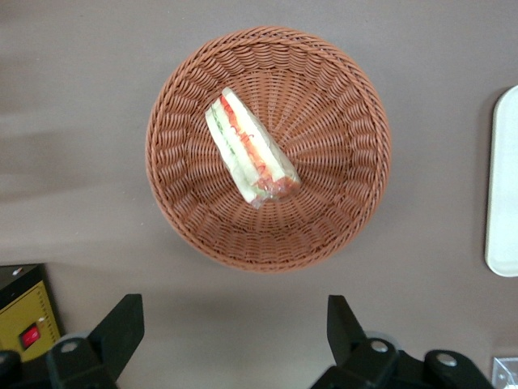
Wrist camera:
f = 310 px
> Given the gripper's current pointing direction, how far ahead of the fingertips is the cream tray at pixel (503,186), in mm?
266 millimetres
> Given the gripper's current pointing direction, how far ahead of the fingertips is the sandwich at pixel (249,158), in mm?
166 millimetres
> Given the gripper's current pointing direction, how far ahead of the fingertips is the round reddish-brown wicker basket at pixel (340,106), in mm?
251 millimetres
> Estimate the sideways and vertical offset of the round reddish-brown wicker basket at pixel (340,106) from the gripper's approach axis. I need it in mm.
112 millimetres right, then 127 millimetres up
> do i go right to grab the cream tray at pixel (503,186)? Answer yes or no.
yes
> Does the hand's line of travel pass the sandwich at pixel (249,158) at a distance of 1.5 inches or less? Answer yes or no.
no
